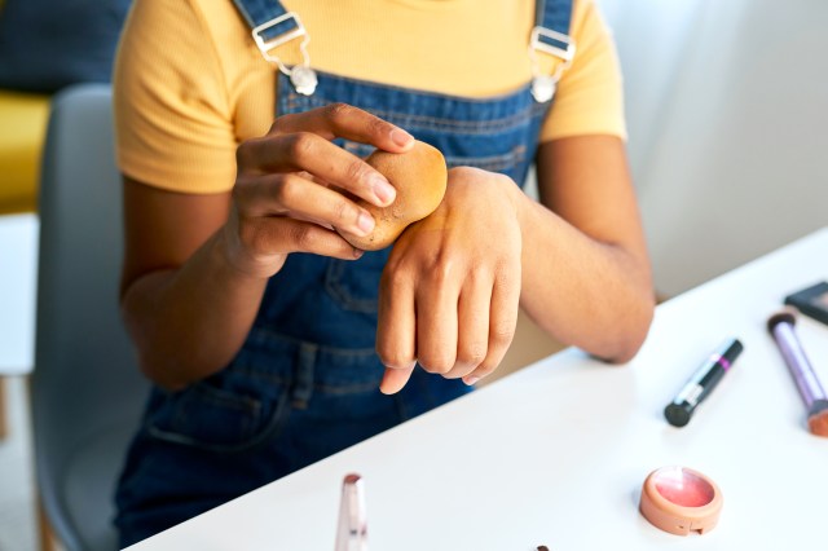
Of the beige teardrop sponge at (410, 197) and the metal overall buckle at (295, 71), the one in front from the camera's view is the beige teardrop sponge.
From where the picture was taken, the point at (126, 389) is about one hundred four centimetres away.
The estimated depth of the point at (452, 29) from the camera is eighty-six centimetres.
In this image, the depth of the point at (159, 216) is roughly eighty-two centimetres.
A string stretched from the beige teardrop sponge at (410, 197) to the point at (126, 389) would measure fifty centimetres.
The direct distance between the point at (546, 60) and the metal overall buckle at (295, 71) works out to eighteen centimetres.
